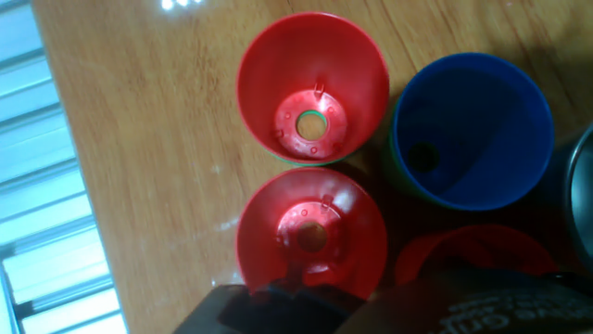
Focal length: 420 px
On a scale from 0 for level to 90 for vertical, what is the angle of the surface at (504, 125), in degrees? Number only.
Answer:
85
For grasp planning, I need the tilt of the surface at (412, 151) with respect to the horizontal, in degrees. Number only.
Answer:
13
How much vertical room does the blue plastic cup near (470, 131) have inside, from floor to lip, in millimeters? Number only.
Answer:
101
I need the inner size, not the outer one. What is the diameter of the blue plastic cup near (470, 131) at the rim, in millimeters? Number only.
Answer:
72
